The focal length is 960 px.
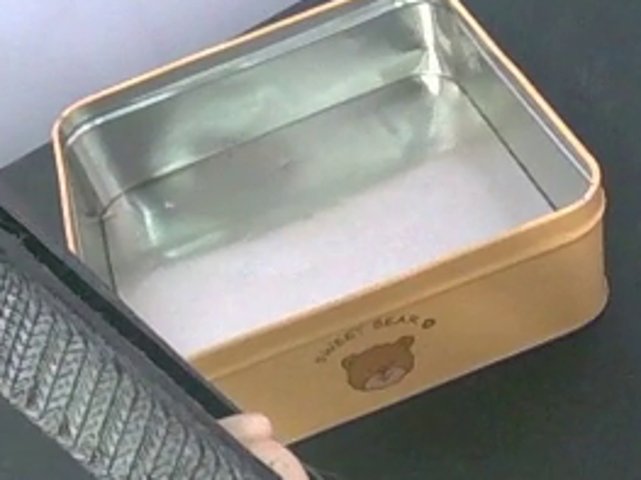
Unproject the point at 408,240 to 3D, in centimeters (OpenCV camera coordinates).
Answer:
(3.6, 0.1, 40.1)

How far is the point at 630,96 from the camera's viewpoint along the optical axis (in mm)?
435

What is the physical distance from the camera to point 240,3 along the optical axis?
0.638 metres

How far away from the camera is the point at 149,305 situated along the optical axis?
415mm

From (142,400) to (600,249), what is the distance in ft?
0.896

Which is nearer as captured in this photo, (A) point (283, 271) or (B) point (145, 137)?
(A) point (283, 271)

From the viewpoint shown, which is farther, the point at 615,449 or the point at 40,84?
the point at 40,84

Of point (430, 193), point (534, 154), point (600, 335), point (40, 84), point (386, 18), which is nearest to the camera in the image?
point (600, 335)

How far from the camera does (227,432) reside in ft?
0.277

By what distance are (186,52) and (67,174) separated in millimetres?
241

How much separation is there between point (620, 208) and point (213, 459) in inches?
13.00

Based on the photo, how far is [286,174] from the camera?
456 millimetres

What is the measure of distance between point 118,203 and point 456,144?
161 millimetres

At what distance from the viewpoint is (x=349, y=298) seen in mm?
303

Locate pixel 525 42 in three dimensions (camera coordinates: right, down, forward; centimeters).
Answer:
(10.0, -9.5, 48.7)

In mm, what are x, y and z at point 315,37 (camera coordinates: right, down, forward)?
(-2, -91, 452)

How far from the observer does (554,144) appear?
358 millimetres

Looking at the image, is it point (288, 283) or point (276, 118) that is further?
point (276, 118)

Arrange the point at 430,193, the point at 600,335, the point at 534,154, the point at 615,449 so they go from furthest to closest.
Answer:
the point at 430,193 > the point at 534,154 > the point at 600,335 > the point at 615,449

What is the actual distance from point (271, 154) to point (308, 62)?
46 millimetres

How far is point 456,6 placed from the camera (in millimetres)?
420

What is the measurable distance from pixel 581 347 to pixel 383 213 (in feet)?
0.378

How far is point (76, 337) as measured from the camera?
0.267 ft
